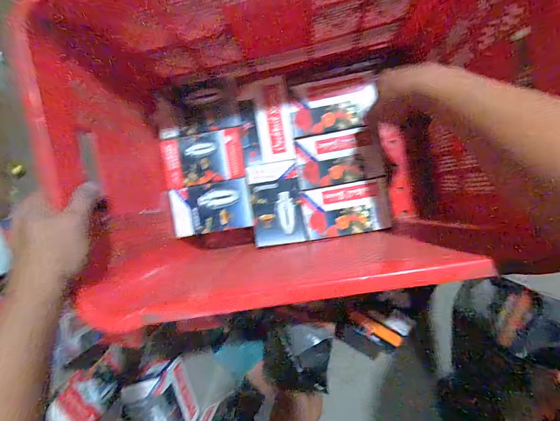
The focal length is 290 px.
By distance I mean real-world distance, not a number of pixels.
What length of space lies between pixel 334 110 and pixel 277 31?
14.8 centimetres

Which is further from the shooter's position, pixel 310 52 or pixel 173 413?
pixel 173 413

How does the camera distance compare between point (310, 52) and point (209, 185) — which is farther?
point (209, 185)

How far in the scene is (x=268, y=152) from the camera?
49.7 cm

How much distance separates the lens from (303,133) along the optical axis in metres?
0.491

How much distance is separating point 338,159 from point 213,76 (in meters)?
0.246

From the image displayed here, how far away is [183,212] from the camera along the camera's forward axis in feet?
1.707

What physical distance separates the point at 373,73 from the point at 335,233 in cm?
25.6

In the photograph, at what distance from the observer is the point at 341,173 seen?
48.7 cm

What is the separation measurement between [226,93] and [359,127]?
9.04 inches

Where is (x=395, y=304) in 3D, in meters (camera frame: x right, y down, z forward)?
(0.196, 0.158, 0.495)

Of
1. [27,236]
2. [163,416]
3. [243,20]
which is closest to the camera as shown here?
[27,236]

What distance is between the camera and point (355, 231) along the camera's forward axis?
488mm

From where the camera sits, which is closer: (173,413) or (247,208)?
(247,208)

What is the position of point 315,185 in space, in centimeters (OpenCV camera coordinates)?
(5.9, -4.2, 49.3)

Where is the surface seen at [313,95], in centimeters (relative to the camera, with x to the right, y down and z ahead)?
(5.4, -18.9, 48.2)

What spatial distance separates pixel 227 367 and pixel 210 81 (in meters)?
0.616

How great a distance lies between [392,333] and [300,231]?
230 millimetres

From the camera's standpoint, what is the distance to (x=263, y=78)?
0.482 metres

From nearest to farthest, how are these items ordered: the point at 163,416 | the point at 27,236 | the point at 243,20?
1. the point at 27,236
2. the point at 243,20
3. the point at 163,416

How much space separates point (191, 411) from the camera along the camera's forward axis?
0.617 meters

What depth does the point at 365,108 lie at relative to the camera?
46.6 cm

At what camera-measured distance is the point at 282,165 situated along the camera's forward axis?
0.496 metres
